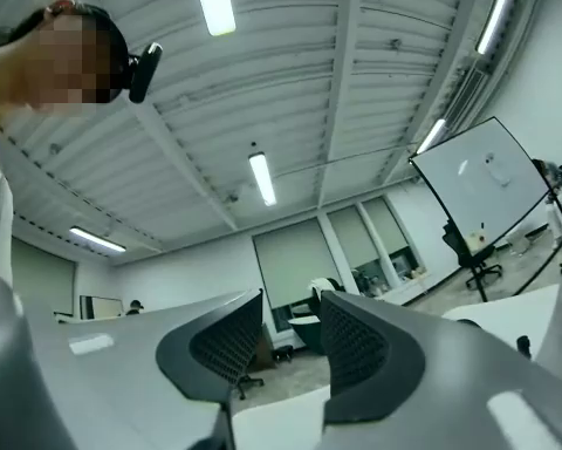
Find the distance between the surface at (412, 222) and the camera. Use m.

3.33

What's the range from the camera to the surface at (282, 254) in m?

3.57

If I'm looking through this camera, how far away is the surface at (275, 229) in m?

3.75

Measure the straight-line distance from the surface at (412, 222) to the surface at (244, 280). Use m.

3.78

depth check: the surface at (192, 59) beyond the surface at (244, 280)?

No.

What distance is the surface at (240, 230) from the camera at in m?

3.66

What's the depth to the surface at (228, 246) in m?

3.67

